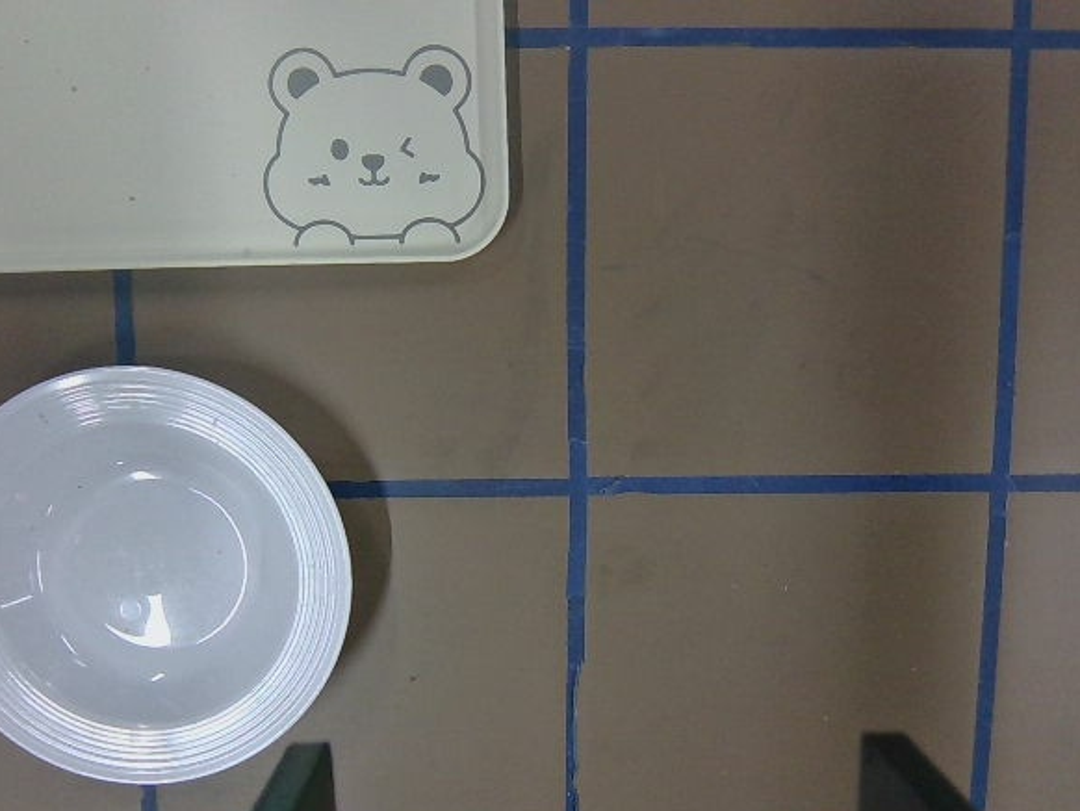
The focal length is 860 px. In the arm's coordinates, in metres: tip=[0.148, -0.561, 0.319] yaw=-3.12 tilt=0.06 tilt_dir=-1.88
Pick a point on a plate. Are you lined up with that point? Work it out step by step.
Plate: at (134, 598)
Going straight down, the gripper lands at: (539, 520)
Error right in the picture ≈ -0.225 m
Error up in the picture ≈ -0.036 m
Picture right, in the arm's axes = (cos(yaw), sin(yaw)) = (cos(-3.12), sin(-3.12)) = (-1.000, -0.022)
Picture up, in the arm's axes = (-sin(yaw), cos(yaw)) = (0.022, -1.000)
Move = error right × picture right + error up × picture up = -0.225 × (-1.000, -0.022) + (-0.036) × (0.022, -1.000) = (0.224, 0.041) m
Goal = tip + move = (0.148, -0.561) + (0.224, 0.041) = (0.372, -0.520) m
Distance to move = √(0.224² + 0.041²) = 0.228 m
Lined up (within 0.02 m)? 0.228 ≥ 0.02, so no
